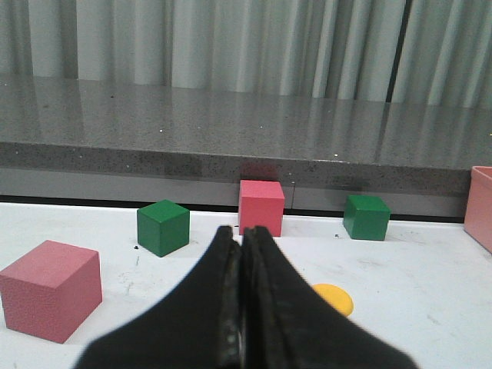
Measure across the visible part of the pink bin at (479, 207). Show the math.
True span ≈ 10.9 cm
Opposite edges: (478, 166), (478, 241)
Apparent span = 241 − 166 = 75 px
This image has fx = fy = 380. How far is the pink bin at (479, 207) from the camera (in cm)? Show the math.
Distance = focal length × true span / apparent span = 380 × 10.9 / 75 = 55.2 cm
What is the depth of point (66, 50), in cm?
112.5
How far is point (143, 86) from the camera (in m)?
1.100
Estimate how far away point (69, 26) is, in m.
1.105
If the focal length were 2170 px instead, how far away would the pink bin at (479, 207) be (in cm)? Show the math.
Distance = focal length × true span / apparent span = 2170 × 10.9 / 75 = 315.4 cm
